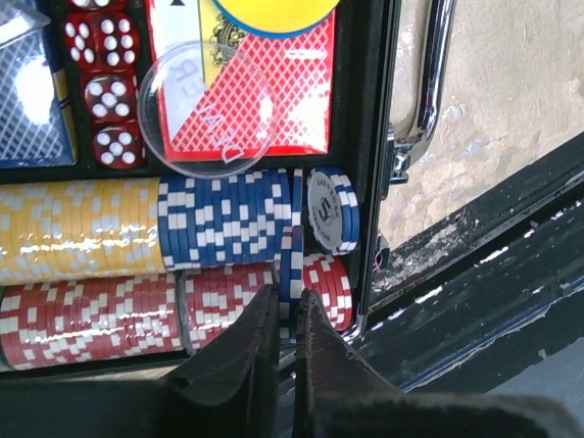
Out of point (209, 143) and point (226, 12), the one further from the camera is point (209, 143).
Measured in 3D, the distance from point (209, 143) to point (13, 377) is 0.140 meters.
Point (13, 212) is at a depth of 0.159 meters.
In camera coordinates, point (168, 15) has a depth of 0.148 meters.
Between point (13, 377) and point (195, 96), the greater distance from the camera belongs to point (13, 377).
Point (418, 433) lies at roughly 0.031 meters from the camera.
